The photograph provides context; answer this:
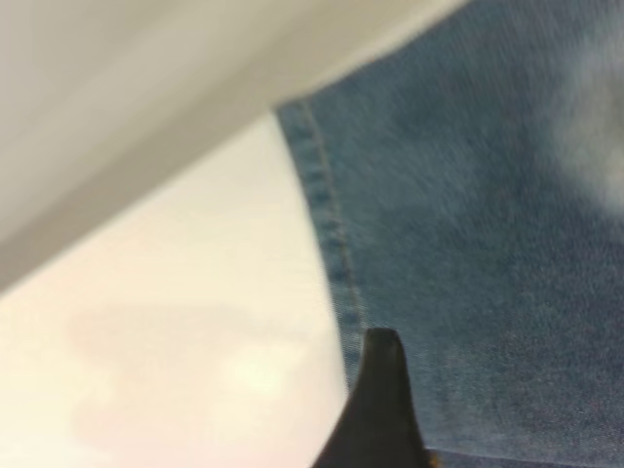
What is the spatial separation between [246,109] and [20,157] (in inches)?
5.46

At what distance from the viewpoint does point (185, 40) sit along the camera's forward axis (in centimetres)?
31.9

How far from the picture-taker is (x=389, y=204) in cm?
29.5

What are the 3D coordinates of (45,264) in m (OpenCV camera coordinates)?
(-0.164, 0.014, 0.362)

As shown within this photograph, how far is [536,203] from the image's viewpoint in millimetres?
274

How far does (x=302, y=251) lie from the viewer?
315mm

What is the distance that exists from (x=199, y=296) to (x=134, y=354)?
0.056 meters

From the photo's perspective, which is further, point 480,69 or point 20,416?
point 20,416

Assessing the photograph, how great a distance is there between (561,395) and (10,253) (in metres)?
0.326

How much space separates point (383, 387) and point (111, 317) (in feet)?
0.934

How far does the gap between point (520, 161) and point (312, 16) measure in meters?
0.128

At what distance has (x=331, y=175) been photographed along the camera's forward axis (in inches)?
11.96

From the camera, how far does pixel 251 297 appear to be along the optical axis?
0.326m

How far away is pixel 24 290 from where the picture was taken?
14.47 inches

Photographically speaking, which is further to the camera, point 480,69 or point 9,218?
point 9,218

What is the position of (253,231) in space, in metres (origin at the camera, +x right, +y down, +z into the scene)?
(-0.035, -0.005, 0.322)

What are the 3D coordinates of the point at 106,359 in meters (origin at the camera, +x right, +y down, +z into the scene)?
(-0.125, 0.070, 0.356)

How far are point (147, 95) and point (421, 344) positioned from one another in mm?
201

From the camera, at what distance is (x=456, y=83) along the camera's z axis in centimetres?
27.5

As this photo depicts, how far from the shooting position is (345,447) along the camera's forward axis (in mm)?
84
